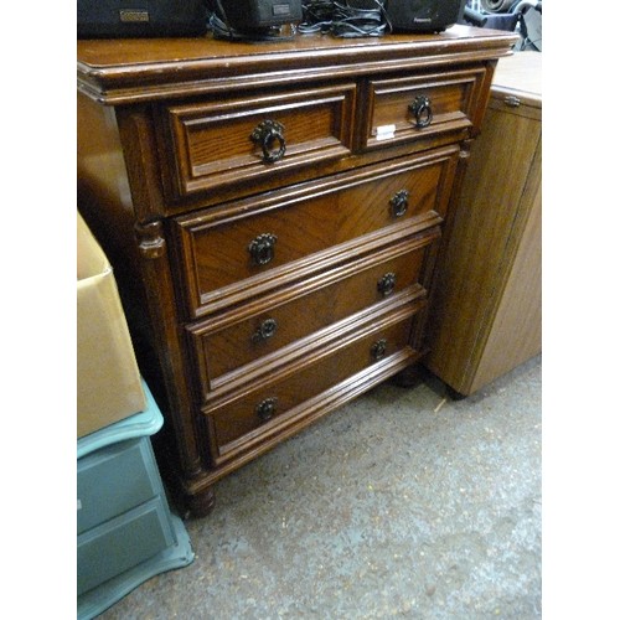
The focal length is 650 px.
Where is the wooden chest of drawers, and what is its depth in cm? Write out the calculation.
Location: (272, 220)
Opposite edges: (171, 484), (346, 41)
Size in pixels = √((346 - 171)² + (484 - 41)²) = 476 px
Real size ≈ 90.7 cm
Depth = focal length · real size / size in pixels = 650 · 90.7 / 476 = 123.9 cm
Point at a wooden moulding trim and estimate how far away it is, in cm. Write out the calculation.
Location: (274, 72)
Opposite edges: (81, 87), (516, 39)
Size in pixels = √((516 - 81)² + (87 - 39)²) = 438 px
Real size ≈ 68.4 cm
Depth = focal length · real size / size in pixels = 650 · 68.4 / 438 = 101.5 cm
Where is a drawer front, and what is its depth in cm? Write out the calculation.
Location: (308, 228)
Opposite edges: (184, 270), (451, 176)
Size in pixels = √((451 - 184)² + (270 - 176)²) = 283 px
Real size ≈ 56.0 cm
Depth = focal length · real size / size in pixels = 650 · 56.0 / 283 = 128.6 cm
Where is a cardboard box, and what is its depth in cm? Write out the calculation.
Location: (102, 342)
Opposite edges: (79, 216), (109, 422)
Size in pixels = √((109 - 79)² + (422 - 216)²) = 208 px
Real size ≈ 34.7 cm
Depth = focal length · real size / size in pixels = 650 · 34.7 / 208 = 108.4 cm
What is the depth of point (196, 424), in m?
1.381
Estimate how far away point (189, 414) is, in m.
1.343
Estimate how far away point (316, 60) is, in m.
1.065
